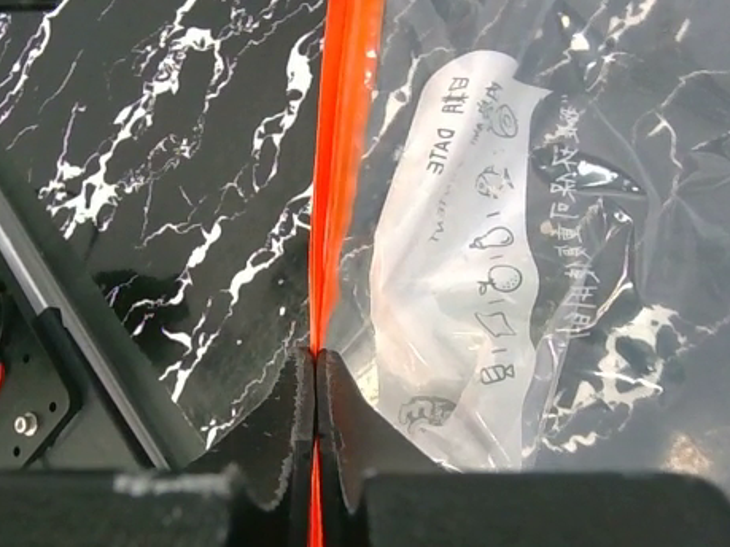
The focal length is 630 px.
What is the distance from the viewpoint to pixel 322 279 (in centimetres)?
14.3

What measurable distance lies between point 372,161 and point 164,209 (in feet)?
0.432

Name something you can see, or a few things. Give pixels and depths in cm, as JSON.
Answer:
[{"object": "zipper", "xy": [345, 102], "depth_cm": 14.0}, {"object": "zip-top bag", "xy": [603, 118], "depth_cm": 26.8}]

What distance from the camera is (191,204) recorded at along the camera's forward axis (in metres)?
0.350

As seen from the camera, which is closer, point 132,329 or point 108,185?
point 132,329

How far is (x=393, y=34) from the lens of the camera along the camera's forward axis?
315mm

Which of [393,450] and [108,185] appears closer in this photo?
[393,450]

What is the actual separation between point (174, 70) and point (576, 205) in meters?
0.249

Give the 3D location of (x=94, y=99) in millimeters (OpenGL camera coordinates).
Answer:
(-178, 115, -398)

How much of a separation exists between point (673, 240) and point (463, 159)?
9.4cm

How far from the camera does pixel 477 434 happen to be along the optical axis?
27.3cm

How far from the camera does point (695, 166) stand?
25.1 centimetres

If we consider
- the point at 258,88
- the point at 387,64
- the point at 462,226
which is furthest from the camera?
the point at 258,88

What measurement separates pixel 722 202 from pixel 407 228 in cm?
12.8

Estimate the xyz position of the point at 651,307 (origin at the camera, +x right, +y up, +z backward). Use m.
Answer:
(0.111, -0.013, -0.249)

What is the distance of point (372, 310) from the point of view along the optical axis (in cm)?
30.2

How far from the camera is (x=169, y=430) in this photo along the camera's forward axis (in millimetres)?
331

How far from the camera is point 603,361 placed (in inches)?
9.94
